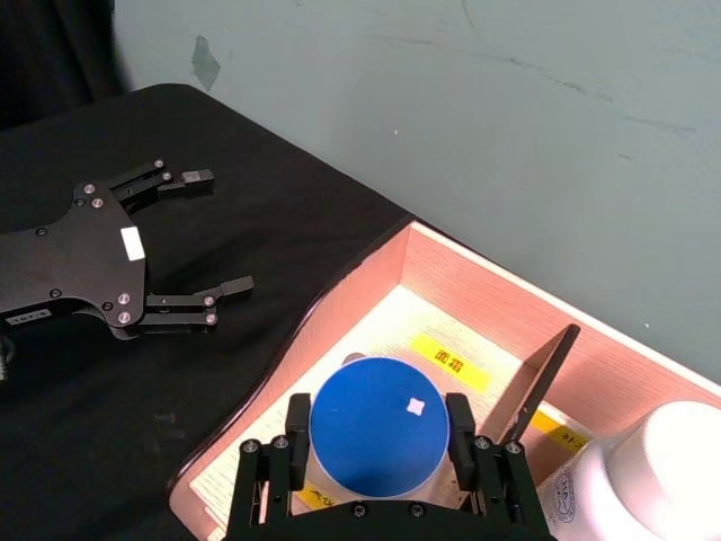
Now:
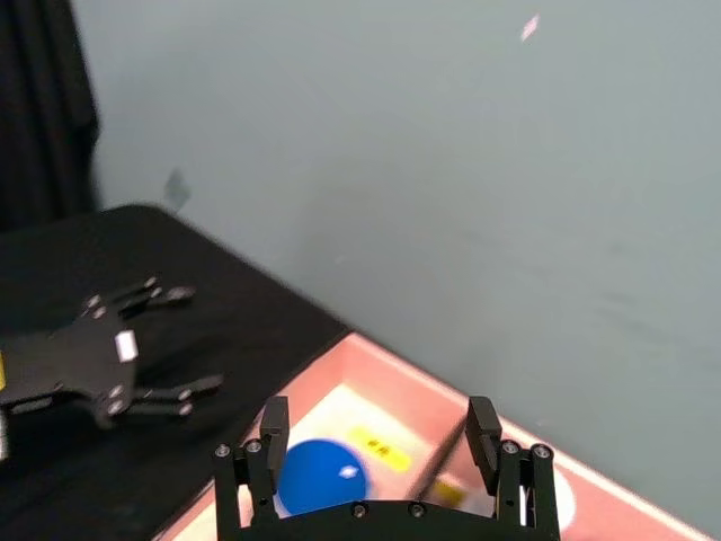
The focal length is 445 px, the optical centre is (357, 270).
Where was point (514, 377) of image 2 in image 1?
[616, 271]
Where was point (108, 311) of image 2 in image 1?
[107, 202]
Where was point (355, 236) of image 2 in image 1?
[415, 99]
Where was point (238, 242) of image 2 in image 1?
[277, 120]
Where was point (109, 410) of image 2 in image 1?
[120, 321]
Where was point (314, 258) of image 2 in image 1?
[366, 133]
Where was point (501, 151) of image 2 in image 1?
out of view
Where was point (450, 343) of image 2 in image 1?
[533, 230]
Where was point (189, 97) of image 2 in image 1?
out of view
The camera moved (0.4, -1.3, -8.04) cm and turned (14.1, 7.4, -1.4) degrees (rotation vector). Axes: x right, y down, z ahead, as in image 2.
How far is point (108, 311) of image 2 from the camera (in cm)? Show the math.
Same point in image 1: (107, 202)
Lens distortion: small
With the camera's turn undone = (107, 202) rotated by (-14.1, -7.4, 1.4) degrees = (28, 304)
Parallax in x = 28 - 108 = -80 px
Pixels from centre = 28 - 357 = -329 px
Depth = (focal length * move right - pixels from centre * move ahead) / parallax = (445 * 0.4 - (-329) * (-8.04)) / (-80) = (178 - 2645.16) / (-80) = -2467.16 / (-80) = 30.8 cm
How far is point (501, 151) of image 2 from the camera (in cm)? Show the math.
Same point in image 1: out of view, so can't triangulate
Estimated depth ~ 39.2 cm
